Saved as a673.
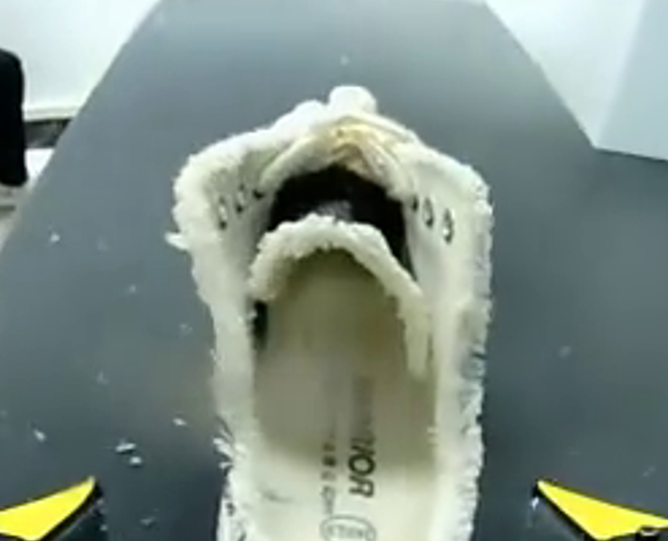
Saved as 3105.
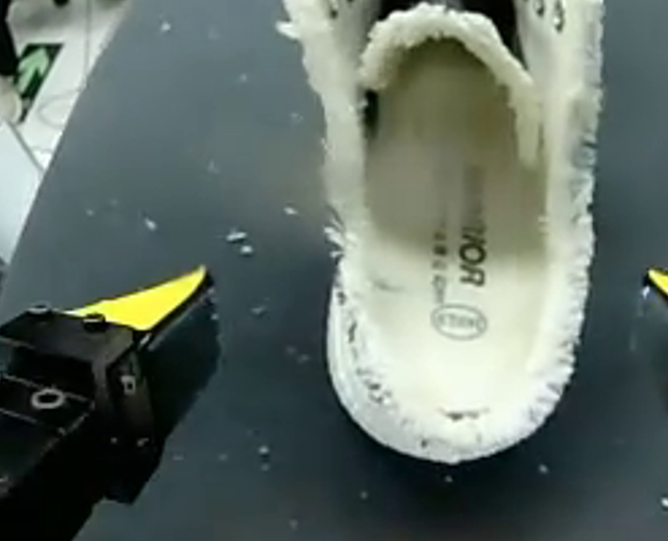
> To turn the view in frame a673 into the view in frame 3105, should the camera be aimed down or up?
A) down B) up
A) down
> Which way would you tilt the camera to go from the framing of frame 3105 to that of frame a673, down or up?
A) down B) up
B) up
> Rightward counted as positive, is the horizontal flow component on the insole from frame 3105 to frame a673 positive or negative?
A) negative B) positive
A) negative
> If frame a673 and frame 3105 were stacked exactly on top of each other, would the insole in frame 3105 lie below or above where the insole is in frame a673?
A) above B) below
A) above
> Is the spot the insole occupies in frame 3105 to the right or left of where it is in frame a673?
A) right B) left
A) right
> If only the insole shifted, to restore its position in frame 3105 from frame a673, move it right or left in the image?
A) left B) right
B) right
